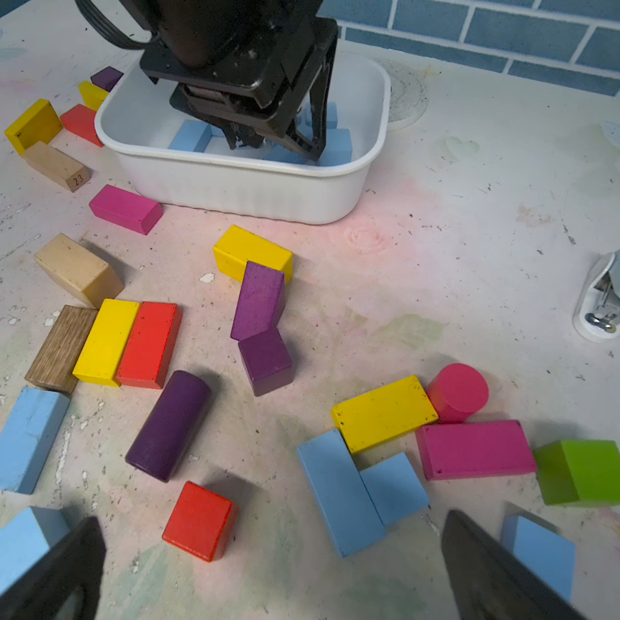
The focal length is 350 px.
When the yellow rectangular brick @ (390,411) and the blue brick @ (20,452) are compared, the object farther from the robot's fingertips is the blue brick.
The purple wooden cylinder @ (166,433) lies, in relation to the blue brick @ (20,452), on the right side of it in the image.
